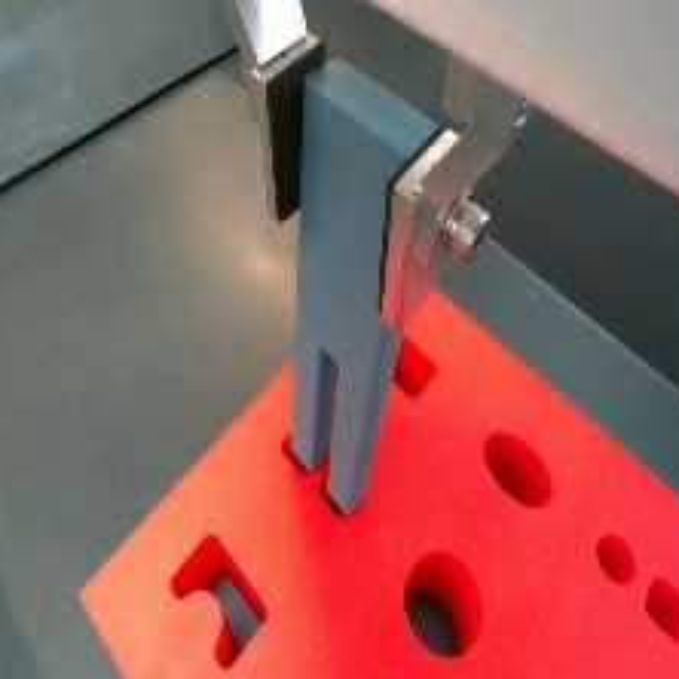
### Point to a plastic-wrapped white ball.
This image doesn't seem to have a plastic-wrapped white ball in it.

### Tell me the distance from the camera to the surface at (1,512). [mm]
The depth is 271 mm.

### Distance of the surface at (448,276) from the lens? [mm]
I'd say 378 mm.

